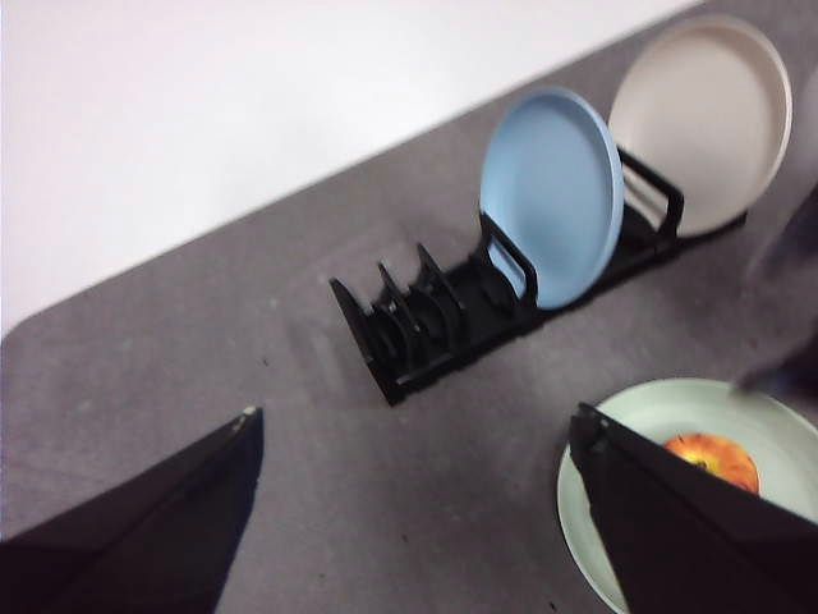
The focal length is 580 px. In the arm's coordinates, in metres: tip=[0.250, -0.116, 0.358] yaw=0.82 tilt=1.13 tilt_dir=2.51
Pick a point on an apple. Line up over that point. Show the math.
Apple: pixel (715, 458)
Spot straight below the gripper: below the picture
Gap right in the picture ≈ 0.133 m
Gap up in the picture ≈ 0.126 m
Picture right, in the arm's axes = (cos(yaw), sin(yaw)) = (cos(0.82), sin(0.82)) = (0.682, 0.731)
Picture up, in the arm's axes = (-sin(yaw), cos(yaw)) = (-0.731, 0.682)
Move = gap right × picture right + gap up × picture up = 0.133 × (0.682, 0.731) + 0.126 × (-0.731, 0.682) = (-0.001, 0.183) m
Target = tip + move = (0.250, -0.116) + (-0.001, 0.183) = (0.249, 0.067) m
Length of the move = √((-0.001)² + 0.183²) = 0.183 m
Lined up before moving (within 0.02 m)? 0.183 ≥ 0.02, so no
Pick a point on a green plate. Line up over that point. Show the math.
Green plate: pixel (679, 403)
Spot straight below the gripper: below the picture
Gap right in the picture ≈ 0.137 m
Gap up in the picture ≈ 0.204 m
Picture right, in the arm's axes = (cos(yaw), sin(yaw)) = (cos(0.82), sin(0.82)) = (0.682, 0.731)
Picture up, in the arm's axes = (-sin(yaw), cos(yaw)) = (-0.731, 0.682)
Move = gap right × picture right + gap up × picture up = 0.137 × (0.682, 0.731) + 0.204 × (-0.731, 0.682) = (-0.056, 0.239) m
Target = tip + move = (0.250, -0.116) + (-0.056, 0.239) = (0.194, 0.123) m
Length of the move = √((-0.056)² + 0.239²) = 0.245 m
Lined up before moving (within 0.02 m)? 0.245 ≥ 0.02, so no
